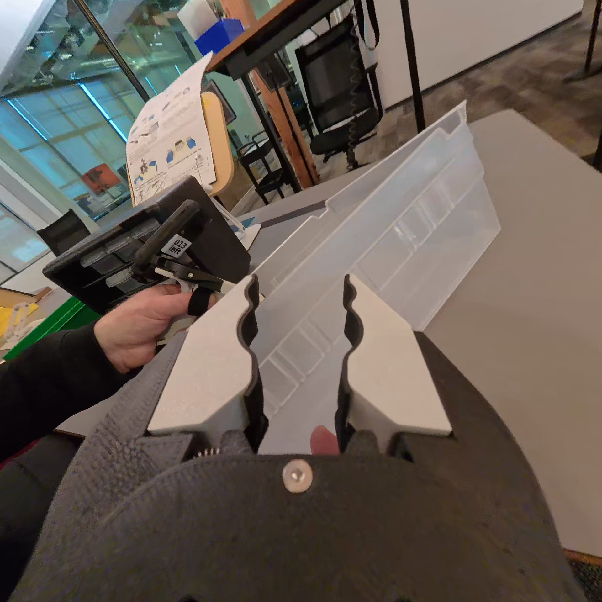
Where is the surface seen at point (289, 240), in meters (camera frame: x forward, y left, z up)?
(0.312, 0.014, 0.075)

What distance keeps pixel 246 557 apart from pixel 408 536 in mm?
27

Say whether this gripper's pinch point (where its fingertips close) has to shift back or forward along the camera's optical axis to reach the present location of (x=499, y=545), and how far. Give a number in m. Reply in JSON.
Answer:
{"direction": "back", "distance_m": 0.111}

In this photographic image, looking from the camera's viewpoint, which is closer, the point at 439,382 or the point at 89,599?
the point at 89,599

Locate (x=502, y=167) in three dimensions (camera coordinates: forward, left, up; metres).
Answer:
(0.415, -0.331, 0.220)

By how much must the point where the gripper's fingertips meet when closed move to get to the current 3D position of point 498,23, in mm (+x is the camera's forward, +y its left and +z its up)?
(2869, -2357, 3306)

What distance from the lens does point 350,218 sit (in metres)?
0.15

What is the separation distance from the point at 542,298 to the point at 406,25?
6.563 ft

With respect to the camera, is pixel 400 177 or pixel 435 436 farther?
pixel 400 177

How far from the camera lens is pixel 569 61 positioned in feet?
7.23

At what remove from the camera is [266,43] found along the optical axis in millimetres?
1405

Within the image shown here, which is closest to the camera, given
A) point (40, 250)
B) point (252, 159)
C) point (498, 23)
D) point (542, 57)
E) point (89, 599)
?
point (89, 599)

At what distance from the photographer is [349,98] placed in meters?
1.95

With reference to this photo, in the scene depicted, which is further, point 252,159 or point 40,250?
point 40,250

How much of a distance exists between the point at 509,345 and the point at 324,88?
242.3 cm

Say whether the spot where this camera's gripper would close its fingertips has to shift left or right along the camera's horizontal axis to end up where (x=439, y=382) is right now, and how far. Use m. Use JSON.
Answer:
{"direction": "right", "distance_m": 0.040}

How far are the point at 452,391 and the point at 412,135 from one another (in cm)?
334.2

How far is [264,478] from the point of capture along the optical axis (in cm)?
4.9

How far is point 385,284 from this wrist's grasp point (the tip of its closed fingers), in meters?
0.06

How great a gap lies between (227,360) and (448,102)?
13.255 feet

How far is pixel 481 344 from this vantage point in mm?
236

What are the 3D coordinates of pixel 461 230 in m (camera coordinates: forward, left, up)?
(0.204, -0.130, 0.057)

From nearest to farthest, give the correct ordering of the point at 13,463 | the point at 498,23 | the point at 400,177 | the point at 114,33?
1. the point at 400,177
2. the point at 13,463
3. the point at 498,23
4. the point at 114,33

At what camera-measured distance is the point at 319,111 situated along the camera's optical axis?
2050mm

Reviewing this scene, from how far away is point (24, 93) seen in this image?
14.172 ft

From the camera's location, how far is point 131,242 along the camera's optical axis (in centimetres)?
39.6

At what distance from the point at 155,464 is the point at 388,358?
6.7 cm
